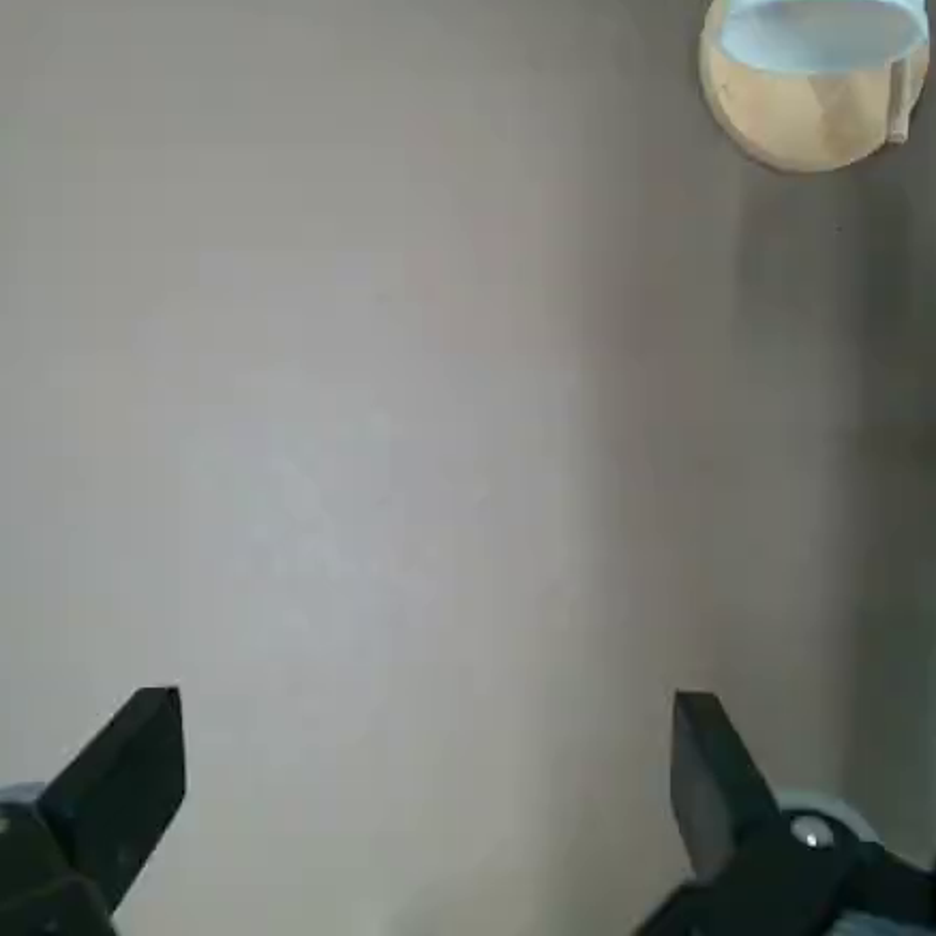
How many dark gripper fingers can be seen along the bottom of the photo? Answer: There are two dark gripper fingers.
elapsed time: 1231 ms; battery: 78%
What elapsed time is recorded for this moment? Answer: 1231 ms
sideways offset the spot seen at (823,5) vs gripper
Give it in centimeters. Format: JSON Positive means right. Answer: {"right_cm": 16.0}
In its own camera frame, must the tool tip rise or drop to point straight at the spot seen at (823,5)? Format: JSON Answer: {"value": "up"}
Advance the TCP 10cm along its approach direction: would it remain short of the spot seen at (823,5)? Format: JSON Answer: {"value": true}
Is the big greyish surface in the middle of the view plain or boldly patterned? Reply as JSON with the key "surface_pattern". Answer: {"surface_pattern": "plain"}
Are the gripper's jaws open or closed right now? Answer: They are open.
